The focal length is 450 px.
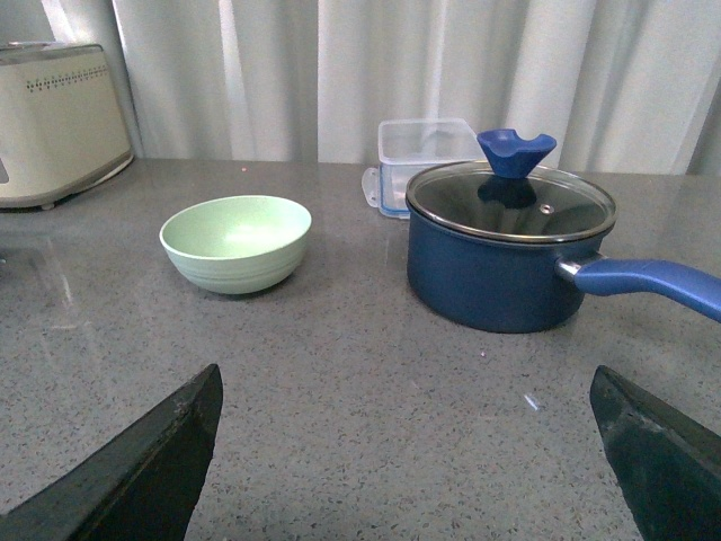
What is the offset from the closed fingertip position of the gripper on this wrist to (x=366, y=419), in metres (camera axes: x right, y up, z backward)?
(-0.004, -0.070, -0.189)

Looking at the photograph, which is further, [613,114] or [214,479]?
[613,114]

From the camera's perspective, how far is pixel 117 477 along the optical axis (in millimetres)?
65

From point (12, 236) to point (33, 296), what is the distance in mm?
164

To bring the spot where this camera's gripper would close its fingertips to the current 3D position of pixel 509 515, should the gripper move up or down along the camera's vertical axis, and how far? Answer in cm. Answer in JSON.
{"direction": "down", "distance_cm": 10.4}

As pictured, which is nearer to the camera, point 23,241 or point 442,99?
point 23,241

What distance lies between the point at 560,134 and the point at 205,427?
0.743m

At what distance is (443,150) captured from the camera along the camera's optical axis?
73.1 cm

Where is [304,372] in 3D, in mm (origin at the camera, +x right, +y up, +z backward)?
(-41, -70, -326)

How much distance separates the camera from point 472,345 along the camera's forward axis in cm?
35.2

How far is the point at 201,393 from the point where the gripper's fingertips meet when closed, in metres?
0.041

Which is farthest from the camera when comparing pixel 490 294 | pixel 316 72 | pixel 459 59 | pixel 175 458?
pixel 316 72

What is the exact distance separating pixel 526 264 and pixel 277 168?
1.666 ft

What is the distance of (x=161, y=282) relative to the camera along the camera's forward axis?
0.432m

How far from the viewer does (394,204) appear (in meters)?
0.558

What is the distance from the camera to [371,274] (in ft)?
1.459

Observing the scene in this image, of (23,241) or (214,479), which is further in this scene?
(23,241)

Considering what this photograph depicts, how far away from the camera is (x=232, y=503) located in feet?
0.789

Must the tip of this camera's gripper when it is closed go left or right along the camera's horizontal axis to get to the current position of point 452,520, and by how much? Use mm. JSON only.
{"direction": "right", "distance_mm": 40}

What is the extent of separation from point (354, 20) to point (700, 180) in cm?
57.7

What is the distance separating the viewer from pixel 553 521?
0.232 m

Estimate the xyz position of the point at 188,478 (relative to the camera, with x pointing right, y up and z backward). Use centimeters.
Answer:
(-3.2, -3.8, -8.4)

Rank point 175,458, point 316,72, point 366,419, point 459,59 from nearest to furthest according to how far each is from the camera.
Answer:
1. point 175,458
2. point 366,419
3. point 459,59
4. point 316,72

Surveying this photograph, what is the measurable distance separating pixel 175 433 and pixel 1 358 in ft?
1.174

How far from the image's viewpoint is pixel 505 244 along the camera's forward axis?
31.5 cm

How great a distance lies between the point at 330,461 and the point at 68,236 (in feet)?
1.448

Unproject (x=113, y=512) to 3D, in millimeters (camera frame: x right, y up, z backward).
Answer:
(-35, -33, -63)
